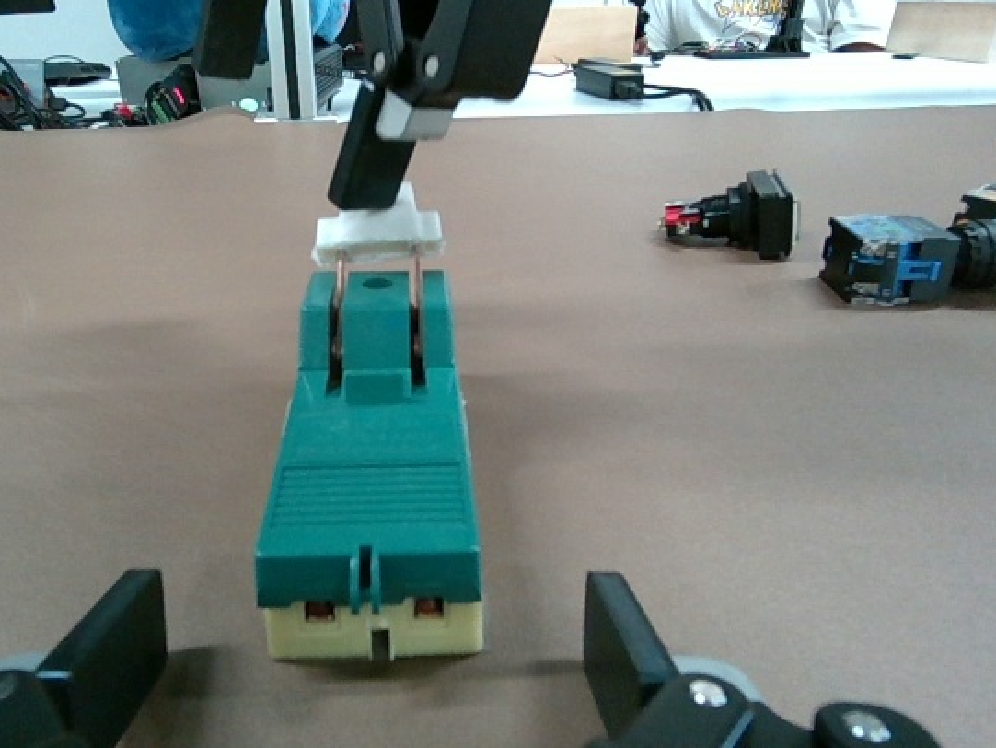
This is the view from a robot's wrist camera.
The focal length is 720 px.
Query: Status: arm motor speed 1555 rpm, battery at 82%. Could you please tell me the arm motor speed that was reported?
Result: The reported arm motor speed is 1555 rpm.
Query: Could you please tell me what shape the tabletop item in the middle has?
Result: It is a long, roughly rectangular block with a narrower top end.
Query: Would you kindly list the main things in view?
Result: Knife switch, push-button switches, robot grippers, table, cables, person
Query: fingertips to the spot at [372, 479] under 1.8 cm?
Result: no
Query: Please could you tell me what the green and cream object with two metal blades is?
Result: An electrical knife switch
